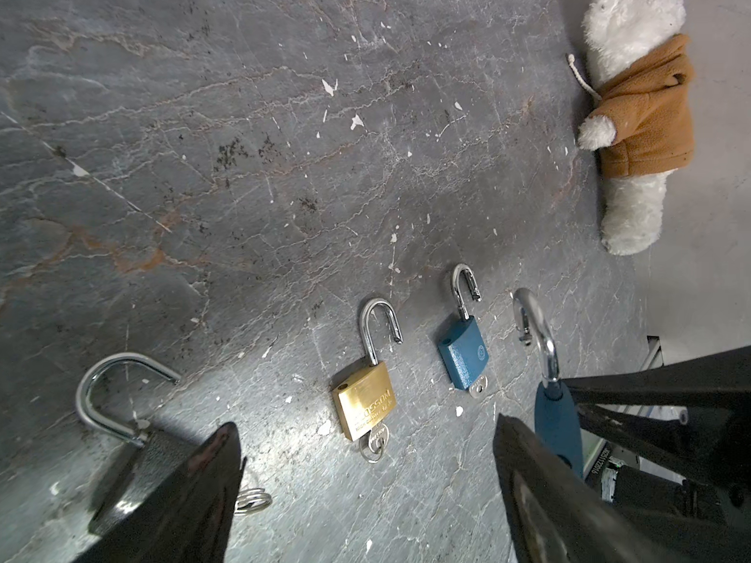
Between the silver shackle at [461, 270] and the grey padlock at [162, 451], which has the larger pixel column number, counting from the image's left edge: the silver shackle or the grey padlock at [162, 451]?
The silver shackle.
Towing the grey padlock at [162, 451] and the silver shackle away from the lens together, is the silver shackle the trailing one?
No.
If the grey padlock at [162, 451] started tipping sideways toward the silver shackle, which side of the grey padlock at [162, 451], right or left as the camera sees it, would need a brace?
Right.
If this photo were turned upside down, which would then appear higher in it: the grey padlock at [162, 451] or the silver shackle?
The grey padlock.
